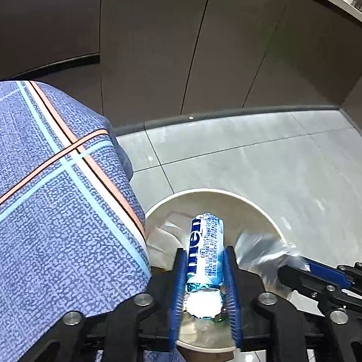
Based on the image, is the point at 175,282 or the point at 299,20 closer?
the point at 175,282

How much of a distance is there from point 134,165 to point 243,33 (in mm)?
664

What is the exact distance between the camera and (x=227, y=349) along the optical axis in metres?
0.185

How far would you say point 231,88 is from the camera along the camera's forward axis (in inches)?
38.37

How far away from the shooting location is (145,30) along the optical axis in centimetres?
61.7

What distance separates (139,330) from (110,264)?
0.077 metres

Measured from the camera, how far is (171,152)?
0.957 metres

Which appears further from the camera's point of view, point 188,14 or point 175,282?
point 188,14

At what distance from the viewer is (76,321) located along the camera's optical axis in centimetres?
6.2

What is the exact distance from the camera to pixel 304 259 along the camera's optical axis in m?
0.173

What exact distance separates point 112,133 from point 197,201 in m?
0.140

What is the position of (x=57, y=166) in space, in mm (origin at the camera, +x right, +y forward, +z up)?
(-99, 169, 14)

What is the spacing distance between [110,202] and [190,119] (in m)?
0.946

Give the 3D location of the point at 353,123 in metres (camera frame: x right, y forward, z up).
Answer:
(1.270, 1.360, 0.467)

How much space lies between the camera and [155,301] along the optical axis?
0.074 metres

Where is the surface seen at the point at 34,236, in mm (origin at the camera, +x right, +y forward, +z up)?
(-103, 136, -36)

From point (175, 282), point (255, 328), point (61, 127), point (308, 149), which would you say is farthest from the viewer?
point (308, 149)

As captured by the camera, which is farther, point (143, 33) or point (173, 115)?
point (173, 115)

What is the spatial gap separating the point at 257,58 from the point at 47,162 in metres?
0.960

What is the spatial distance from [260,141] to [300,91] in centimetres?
44.3

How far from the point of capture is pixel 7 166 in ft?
0.540

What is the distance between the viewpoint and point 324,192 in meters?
0.970

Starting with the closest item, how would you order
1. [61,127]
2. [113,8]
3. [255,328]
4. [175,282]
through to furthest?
[255,328], [175,282], [61,127], [113,8]
